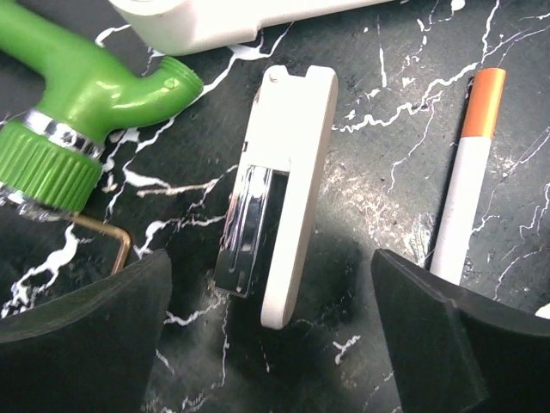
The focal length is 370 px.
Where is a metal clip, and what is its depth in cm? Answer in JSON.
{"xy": [250, 219], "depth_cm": 14.6}
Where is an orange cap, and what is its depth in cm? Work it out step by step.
Position in the image: (484, 103)
Opposite edges: (476, 136), (492, 68)
Apparent size = sqrt((492 - 476)^2 + (136 - 68)^2) = 70 px
Actual size: about 3.0 cm
Distance from the camera = focal length * actual size / apparent size = 370 * 3.0 / 70 = 15.9 cm
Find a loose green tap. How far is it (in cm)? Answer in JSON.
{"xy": [68, 113], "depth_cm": 14.0}
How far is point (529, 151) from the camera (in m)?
0.167
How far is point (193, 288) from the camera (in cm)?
16.9
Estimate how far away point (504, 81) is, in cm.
16.7
